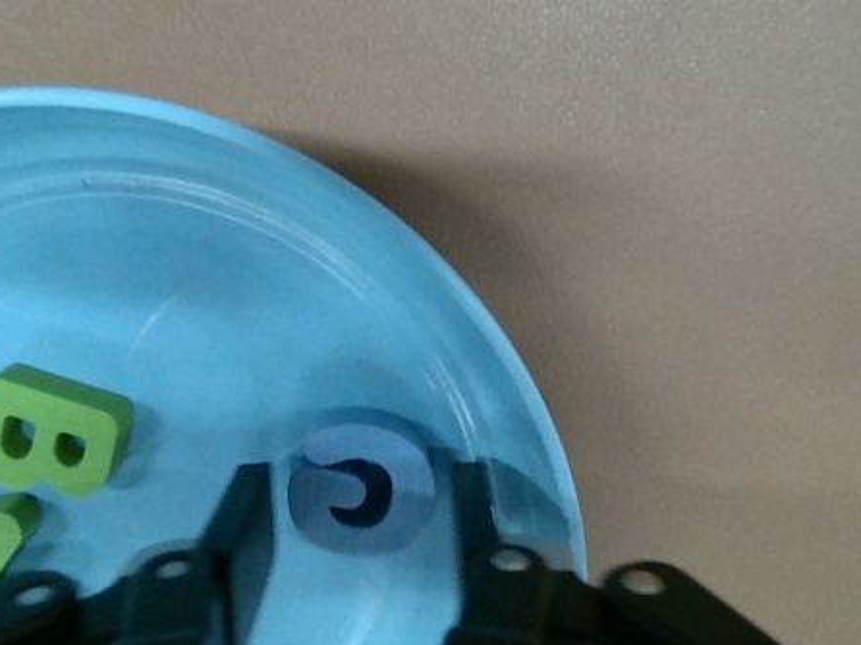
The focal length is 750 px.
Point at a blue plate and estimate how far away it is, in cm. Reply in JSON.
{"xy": [141, 248], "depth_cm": 15.4}
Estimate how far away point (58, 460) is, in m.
0.158
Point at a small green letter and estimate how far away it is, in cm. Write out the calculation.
Position in the image: (51, 429)
Endpoints: (35, 483), (67, 380)
Apparent span = sqrt((67 - 35)^2 + (483 - 380)^2) = 108 px
True span: about 2.3 cm
Distance from the camera = focal length * true span / apparent span = 750 * 2.3 / 108 = 16.0 cm
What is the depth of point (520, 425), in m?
0.145
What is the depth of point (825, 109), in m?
0.146
